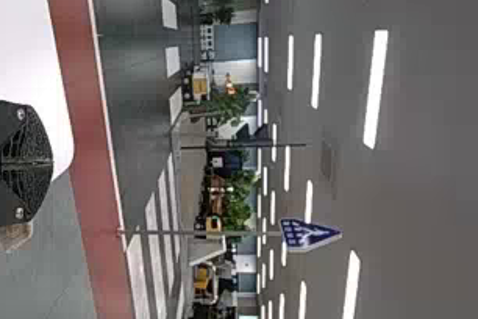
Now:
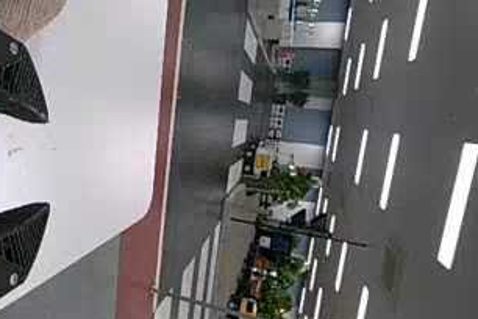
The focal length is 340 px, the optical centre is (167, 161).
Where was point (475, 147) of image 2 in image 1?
[385, 33]
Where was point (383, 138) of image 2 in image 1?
[307, 40]
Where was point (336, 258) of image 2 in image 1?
[282, 162]
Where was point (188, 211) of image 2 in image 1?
[137, 150]
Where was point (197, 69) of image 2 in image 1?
[114, 1]
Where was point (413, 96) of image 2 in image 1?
out of view
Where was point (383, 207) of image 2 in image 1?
[315, 106]
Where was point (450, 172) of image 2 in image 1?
[367, 61]
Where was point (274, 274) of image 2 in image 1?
[230, 189]
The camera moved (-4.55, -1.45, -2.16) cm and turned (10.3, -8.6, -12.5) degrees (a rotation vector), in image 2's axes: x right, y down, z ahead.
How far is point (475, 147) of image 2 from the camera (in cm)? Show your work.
Same point in image 1: (385, 33)
Lens distortion: small
Corrected for the turn = (385, 33) rotated by (-10.3, 8.6, 12.5) degrees = (473, 146)
Disparity in x = 473 - 475 = -2 px, too small to triangulate
Estimated depth ≈ 312.8 cm
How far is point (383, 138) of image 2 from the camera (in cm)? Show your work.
Same point in image 1: (307, 40)
Lens distortion: small
Corrected for the turn = (307, 40) rotated by (-10.3, 8.6, 12.5) degrees = (382, 138)
Disparity in x = 382 - 383 = -1 px, too small to triangulate
Estimated depth ≈ 622.9 cm
